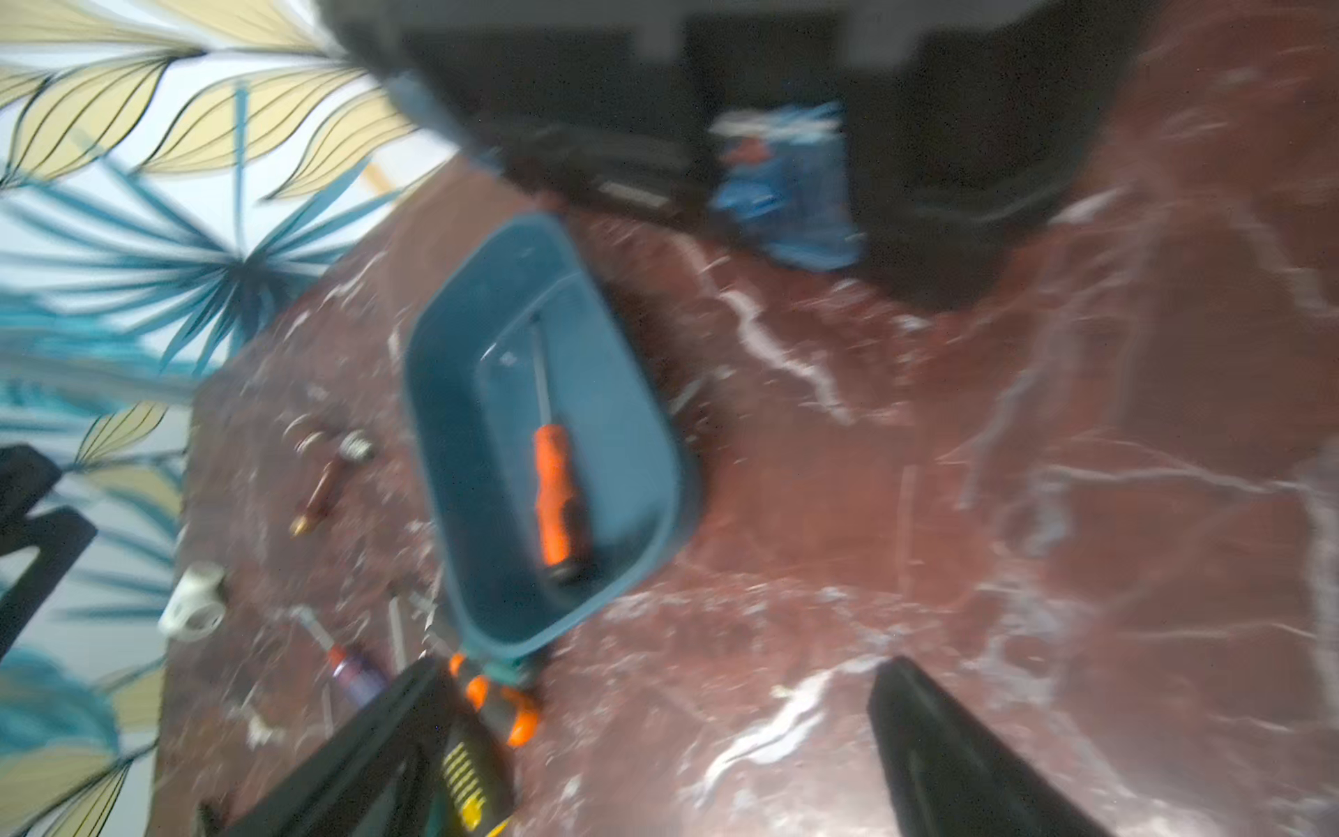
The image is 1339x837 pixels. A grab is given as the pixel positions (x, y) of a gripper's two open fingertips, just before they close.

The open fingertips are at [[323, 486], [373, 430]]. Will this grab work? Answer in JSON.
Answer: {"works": true}

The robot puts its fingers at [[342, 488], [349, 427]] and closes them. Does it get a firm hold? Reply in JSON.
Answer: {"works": true}

